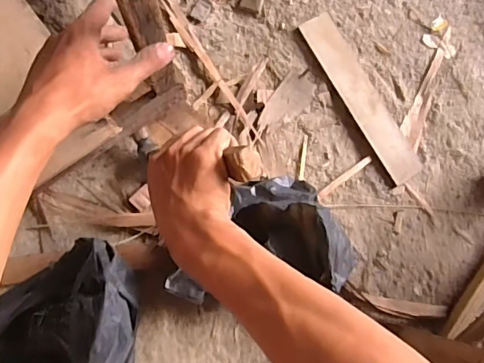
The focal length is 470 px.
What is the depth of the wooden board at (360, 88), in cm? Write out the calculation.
Edges: (311, 18), (412, 180)
Real size ≈ 27.2 cm
Size in the image = √((412 - 311)² + (180 - 18)²) = 191 px
Depth = focal length × real size / size in the image = 470 × 27.2 / 191 = 66.9 cm
